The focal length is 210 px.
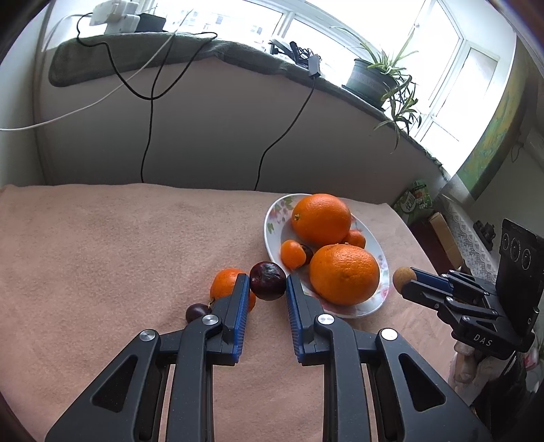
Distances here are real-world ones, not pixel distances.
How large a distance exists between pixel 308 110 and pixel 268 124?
0.296 ft

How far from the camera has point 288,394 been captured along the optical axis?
13.3 centimetres

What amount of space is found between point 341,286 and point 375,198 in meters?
0.663

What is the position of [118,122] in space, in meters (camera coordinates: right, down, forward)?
(-0.255, -0.177, 0.256)

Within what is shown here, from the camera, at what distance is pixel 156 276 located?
16.7cm

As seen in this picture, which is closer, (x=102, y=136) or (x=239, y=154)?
(x=102, y=136)

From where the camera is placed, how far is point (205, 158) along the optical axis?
1.242 feet

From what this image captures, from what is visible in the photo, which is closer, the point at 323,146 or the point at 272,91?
the point at 272,91

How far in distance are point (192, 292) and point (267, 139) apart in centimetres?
33.1

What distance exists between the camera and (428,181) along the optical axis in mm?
771

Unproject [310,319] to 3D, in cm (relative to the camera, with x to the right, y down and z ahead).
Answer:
(1.8, 3.8, 7.9)

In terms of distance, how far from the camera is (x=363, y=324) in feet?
0.686

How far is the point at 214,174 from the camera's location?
41.4cm

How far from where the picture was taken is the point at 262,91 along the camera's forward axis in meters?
0.316

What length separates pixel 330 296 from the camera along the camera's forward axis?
0.177 meters

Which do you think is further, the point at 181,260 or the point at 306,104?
the point at 306,104

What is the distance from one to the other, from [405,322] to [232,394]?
0.248 m
